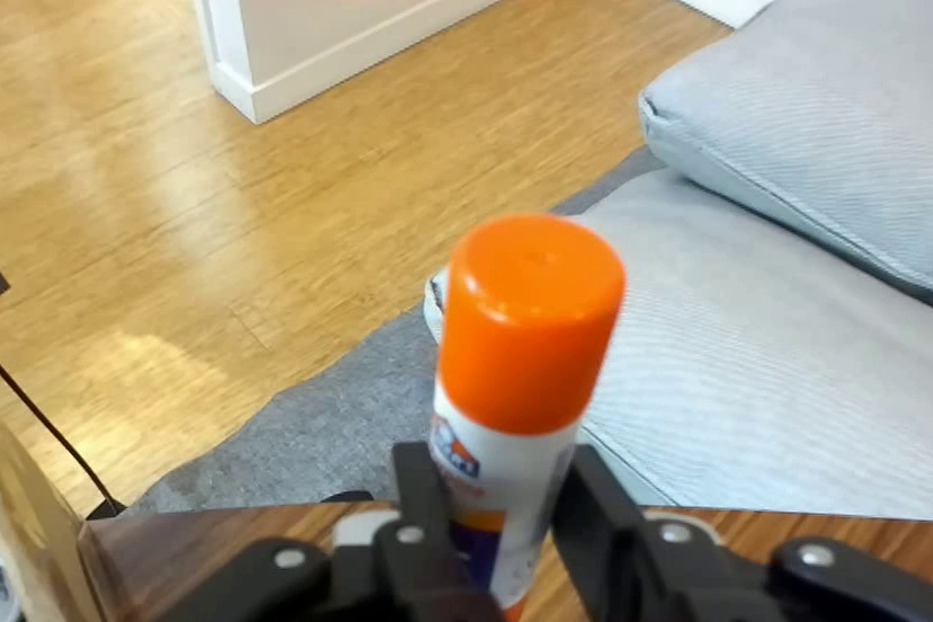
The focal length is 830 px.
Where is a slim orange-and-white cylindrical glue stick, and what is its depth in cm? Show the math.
Position in the image: (517, 399)
Edges: (435, 384), (577, 430)
Size in pixels = sqrt((577 - 435)**2 + (430 - 384)**2) = 149 px
Real size ~ 2.6 cm
Distance = focal length * real size / size in pixels = 830 * 2.6 / 149 = 14.5 cm
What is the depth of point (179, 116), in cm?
195.0
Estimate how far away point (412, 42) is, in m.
2.050
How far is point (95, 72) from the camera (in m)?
2.064
